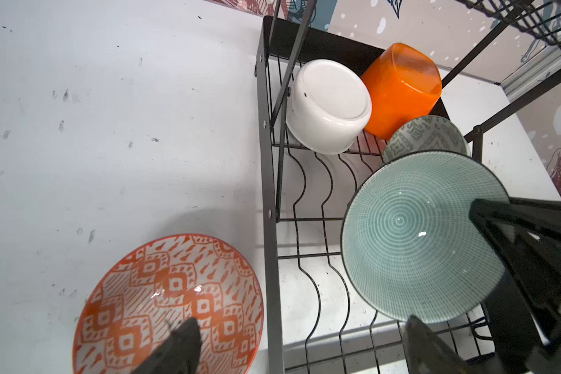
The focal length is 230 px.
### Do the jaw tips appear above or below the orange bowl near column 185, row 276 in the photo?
Below.

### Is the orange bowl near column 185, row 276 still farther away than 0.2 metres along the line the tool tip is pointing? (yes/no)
No.

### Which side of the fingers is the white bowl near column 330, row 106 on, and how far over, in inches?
1.5 inches right.

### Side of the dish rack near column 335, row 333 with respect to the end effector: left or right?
Right.

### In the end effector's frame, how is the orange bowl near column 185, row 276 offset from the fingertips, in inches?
4.1 inches left, 2.7 inches down and 3.8 inches forward.

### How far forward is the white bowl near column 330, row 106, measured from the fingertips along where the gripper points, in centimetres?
About 21.6 centimetres.

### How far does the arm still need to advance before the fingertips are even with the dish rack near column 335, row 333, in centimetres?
About 9.6 centimetres.

